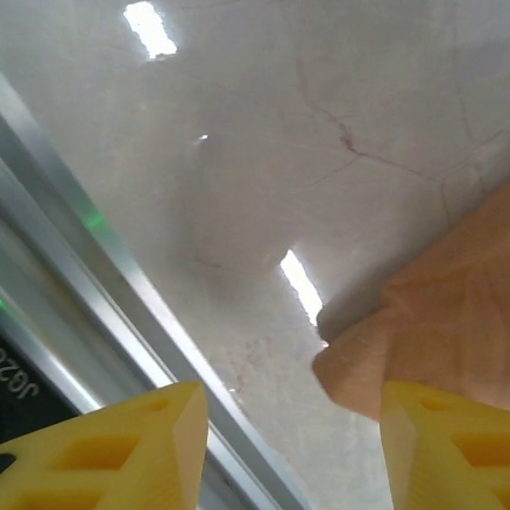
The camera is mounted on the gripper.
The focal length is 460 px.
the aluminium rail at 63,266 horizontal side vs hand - left
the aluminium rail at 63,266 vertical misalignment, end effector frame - up 8 millimeters
